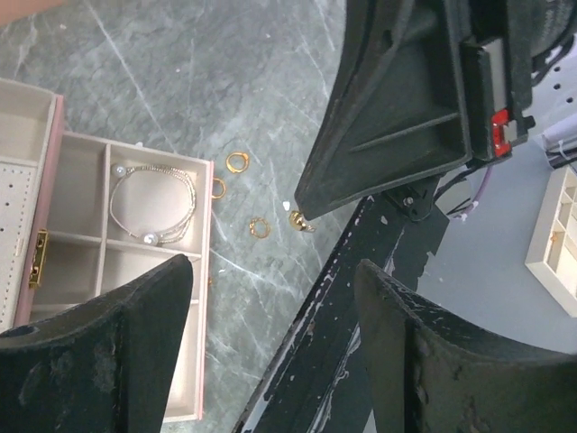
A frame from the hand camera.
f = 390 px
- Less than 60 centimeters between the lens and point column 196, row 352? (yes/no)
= yes
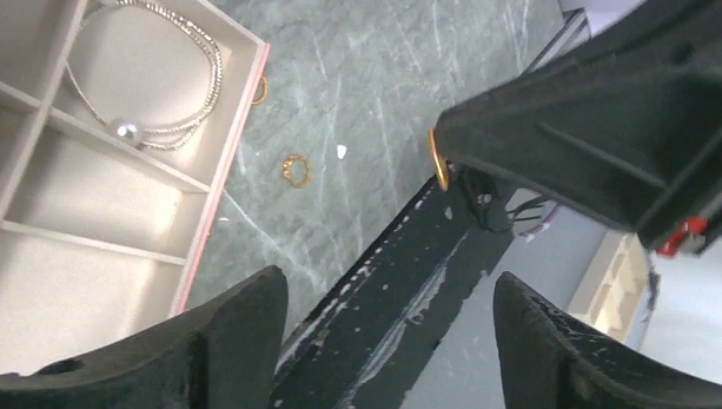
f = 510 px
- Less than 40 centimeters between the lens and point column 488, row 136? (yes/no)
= yes
